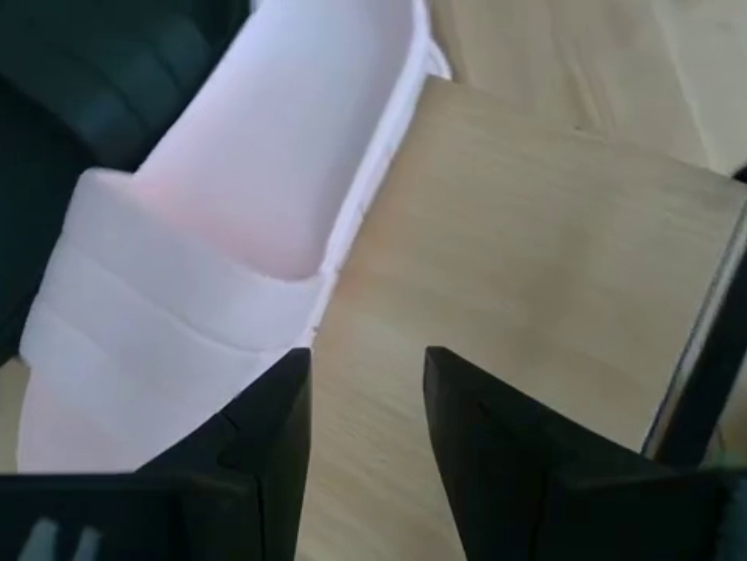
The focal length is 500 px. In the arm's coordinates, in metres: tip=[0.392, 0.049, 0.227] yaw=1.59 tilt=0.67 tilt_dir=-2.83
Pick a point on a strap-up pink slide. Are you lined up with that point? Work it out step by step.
Strap-up pink slide: pixel (203, 246)
Spot straight below the gripper: (404, 392)
Error right in the image ≈ -0.052 m
Error up in the image ≈ 0.038 m
Image right, in the arm's axes = (cos(yaw), sin(yaw)) = (cos(1.59), sin(1.59)) = (-0.019, 1.000)
Image up, in the arm's axes = (-sin(yaw), cos(yaw)) = (-1.000, -0.019)
Move = error right · image right + error up · image up = -0.052 · (-0.019, 1.000) + 0.038 · (-1.000, -0.019) = (-0.037, -0.053) m
Target = tip + move = (0.392, 0.049) + (-0.037, -0.053) = (0.355, -0.004) m
Length of the move = √((-0.037)² + (-0.053)²) = 0.065 m
Lined up (within 0.02 m)? 0.065 ≥ 0.02, so no
